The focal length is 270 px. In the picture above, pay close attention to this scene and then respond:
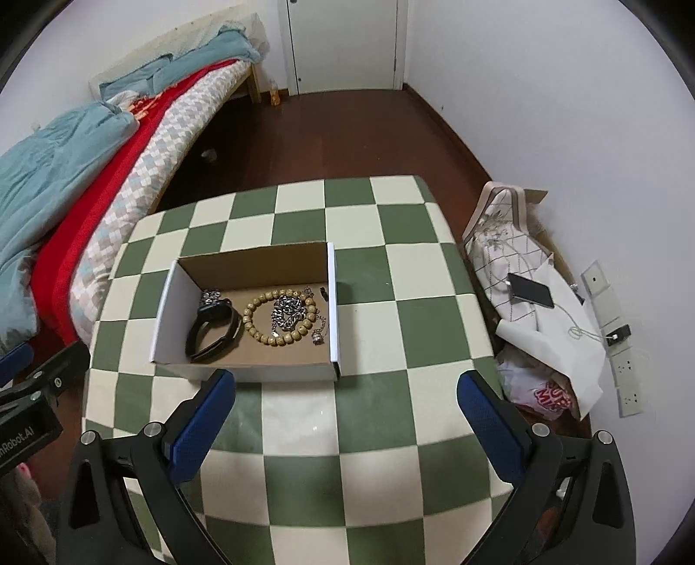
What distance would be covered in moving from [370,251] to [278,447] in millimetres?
246

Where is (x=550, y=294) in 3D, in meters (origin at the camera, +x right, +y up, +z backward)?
(0.542, 0.003, -0.561)

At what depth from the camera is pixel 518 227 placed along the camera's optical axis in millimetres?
665

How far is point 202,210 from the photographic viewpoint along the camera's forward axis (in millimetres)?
384

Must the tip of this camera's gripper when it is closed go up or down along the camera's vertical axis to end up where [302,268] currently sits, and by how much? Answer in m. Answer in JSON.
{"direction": "up", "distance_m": 0.065}

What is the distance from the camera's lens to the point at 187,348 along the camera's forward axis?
0.255m

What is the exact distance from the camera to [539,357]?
454 millimetres

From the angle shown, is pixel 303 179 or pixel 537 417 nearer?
pixel 537 417

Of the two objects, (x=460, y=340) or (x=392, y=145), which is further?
(x=392, y=145)

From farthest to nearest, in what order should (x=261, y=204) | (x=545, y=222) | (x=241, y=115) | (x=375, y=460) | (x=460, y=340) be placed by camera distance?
(x=241, y=115), (x=545, y=222), (x=261, y=204), (x=460, y=340), (x=375, y=460)

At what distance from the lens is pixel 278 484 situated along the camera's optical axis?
203mm

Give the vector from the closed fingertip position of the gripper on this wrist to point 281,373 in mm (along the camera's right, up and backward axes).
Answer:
(-56, -30, -88)

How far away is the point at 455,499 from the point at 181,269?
375 mm

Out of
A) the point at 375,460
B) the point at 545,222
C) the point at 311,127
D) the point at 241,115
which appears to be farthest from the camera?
the point at 241,115

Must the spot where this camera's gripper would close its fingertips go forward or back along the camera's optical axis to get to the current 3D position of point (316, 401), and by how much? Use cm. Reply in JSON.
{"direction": "forward", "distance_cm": 11.6}

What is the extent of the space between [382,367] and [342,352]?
0.044m

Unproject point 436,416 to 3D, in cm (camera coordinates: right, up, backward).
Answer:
(8.9, -11.8, -23.3)

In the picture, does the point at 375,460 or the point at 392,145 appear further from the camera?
the point at 392,145

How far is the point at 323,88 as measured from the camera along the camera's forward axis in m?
1.657

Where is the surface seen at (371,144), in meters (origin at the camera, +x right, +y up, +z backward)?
(0.132, 0.782, -1.224)

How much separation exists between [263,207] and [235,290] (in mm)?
144

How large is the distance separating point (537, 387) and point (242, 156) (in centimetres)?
157.5

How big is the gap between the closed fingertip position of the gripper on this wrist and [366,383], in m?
0.135

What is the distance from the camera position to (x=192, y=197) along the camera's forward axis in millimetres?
1071

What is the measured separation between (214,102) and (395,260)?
1.075 meters

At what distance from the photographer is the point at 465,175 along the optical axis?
3.632ft

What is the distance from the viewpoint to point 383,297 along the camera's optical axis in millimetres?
299
